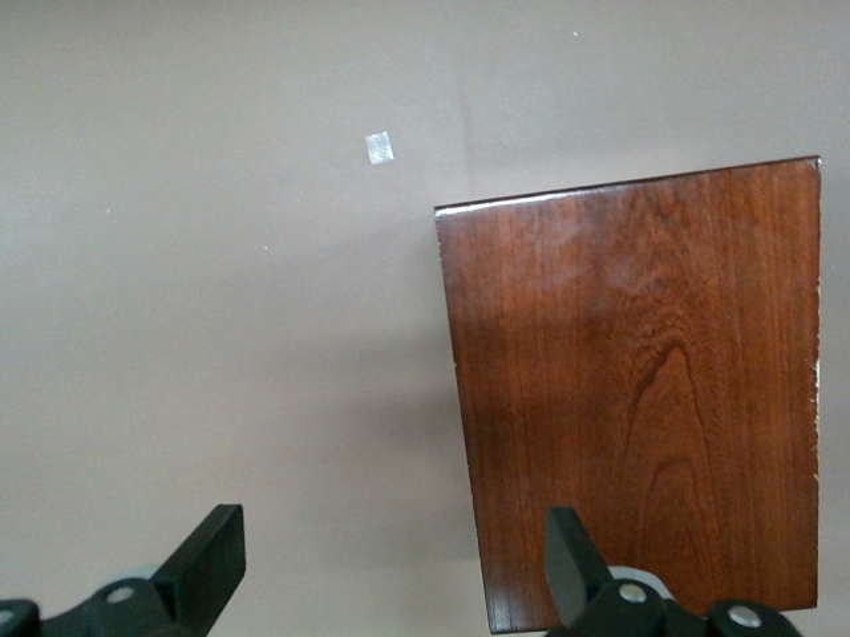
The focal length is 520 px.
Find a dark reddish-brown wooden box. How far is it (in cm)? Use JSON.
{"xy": [636, 385], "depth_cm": 36.8}
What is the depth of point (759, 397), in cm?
36.5
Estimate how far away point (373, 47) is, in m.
0.527
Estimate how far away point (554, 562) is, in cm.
14.0
